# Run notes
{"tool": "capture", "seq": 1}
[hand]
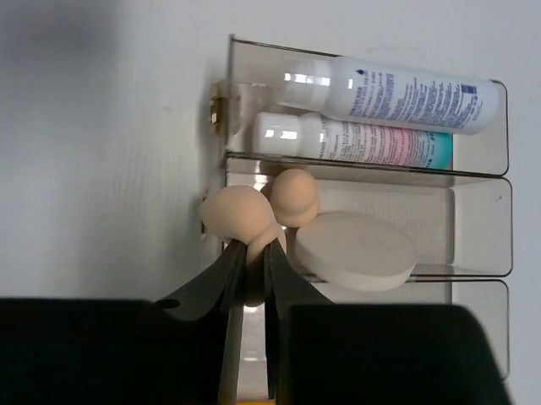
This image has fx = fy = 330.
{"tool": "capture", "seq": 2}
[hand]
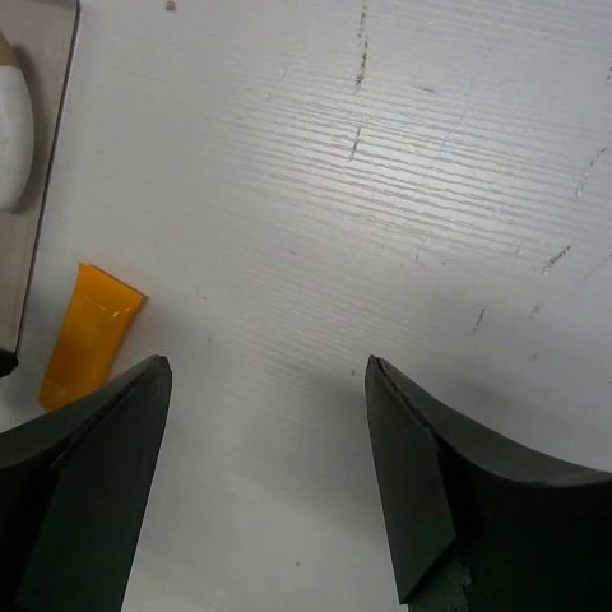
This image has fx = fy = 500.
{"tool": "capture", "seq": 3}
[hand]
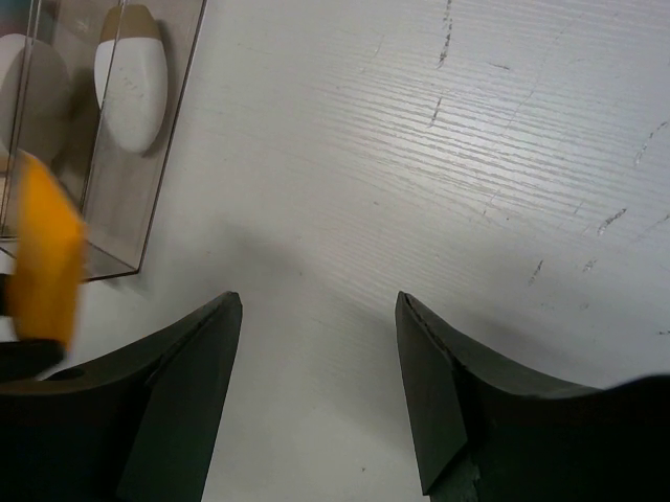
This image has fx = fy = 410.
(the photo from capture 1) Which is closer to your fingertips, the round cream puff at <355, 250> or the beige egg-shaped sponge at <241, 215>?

the beige egg-shaped sponge

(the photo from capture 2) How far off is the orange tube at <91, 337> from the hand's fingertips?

about 6.8 inches

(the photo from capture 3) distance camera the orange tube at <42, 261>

about 6.4 inches

